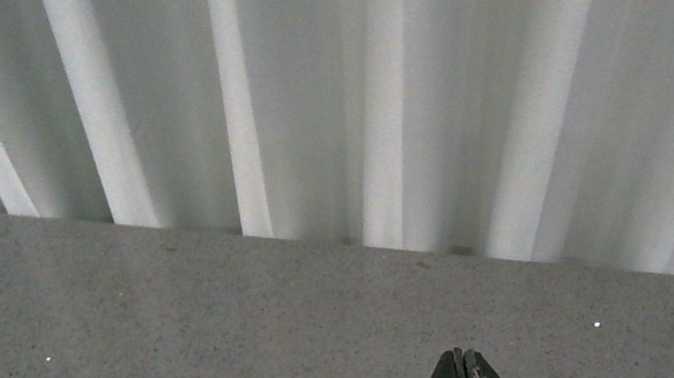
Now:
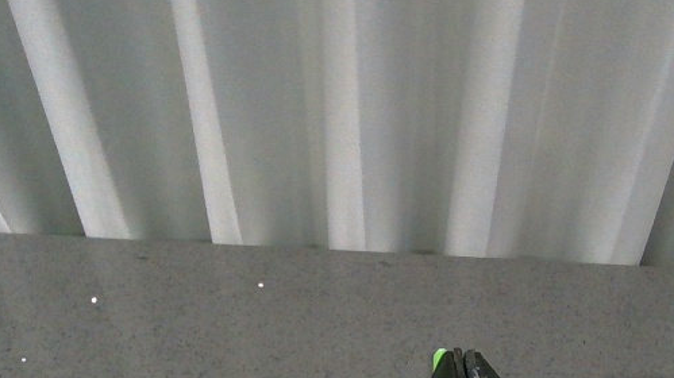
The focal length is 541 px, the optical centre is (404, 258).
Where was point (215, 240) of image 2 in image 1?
[245, 233]
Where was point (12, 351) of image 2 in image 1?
[37, 349]
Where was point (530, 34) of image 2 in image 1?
[596, 23]
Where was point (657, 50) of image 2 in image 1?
out of view
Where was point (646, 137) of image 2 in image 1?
out of view
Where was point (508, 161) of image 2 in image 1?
[561, 161]
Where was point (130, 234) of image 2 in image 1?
[159, 222]
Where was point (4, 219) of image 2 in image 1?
[32, 202]
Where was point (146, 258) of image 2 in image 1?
[175, 249]
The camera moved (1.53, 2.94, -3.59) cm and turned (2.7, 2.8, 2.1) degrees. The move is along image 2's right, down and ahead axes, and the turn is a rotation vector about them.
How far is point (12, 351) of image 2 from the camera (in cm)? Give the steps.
Match in image 1: (37, 349)
Lens distortion: small
Without the rotation = (37, 349) rotated by (-2.7, -2.8, -2.1) degrees = (-3, 394)
Disparity in y = 394 - 351 = 43 px
Pixels from centre = 394 - 258 = 136 px
Depth = (focal length * move down - pixels from centre * move ahead) / disparity = (541 * 2.94 - 136 * (-3.59)) / 43 = (1590.54 - (-488.24)) / 43 = 2078.78 / 43 = 48.3 cm
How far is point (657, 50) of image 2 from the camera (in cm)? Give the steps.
Match in image 1: out of view, so can't triangulate
Depth by eye ≈ 52.6 cm
